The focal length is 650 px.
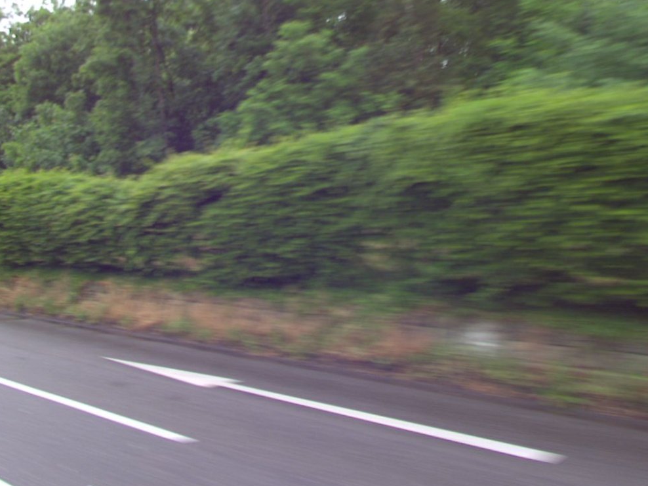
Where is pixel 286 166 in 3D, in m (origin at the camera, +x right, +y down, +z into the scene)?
(-0.48, -0.91, 8.14)

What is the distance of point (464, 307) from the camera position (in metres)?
7.27

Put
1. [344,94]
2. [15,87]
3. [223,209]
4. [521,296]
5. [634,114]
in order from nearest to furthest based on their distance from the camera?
[634,114] < [521,296] < [223,209] < [344,94] < [15,87]

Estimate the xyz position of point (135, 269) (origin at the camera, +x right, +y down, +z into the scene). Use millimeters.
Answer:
(-3150, 446, 10633)

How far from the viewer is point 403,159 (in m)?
7.32

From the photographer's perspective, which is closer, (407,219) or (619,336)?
(619,336)

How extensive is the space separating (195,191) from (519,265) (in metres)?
4.54

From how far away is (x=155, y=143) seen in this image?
20604 mm

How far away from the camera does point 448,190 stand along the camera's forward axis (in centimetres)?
749

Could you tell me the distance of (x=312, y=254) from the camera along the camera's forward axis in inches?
327

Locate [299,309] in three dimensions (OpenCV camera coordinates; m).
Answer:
(-0.32, 0.80, 8.28)

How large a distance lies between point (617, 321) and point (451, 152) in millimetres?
2093

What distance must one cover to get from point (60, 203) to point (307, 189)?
5236 mm

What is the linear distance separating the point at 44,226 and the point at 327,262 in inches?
264

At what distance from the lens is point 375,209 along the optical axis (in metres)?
7.67

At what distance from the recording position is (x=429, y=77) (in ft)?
55.2

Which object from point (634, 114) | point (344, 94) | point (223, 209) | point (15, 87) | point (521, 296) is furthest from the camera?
point (15, 87)

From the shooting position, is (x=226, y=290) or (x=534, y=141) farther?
(x=226, y=290)

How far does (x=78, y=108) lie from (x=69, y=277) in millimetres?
13826

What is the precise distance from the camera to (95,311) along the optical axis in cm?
1012

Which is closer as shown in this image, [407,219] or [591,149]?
[591,149]

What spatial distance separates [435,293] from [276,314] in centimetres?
209

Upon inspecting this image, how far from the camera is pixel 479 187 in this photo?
6.88 m
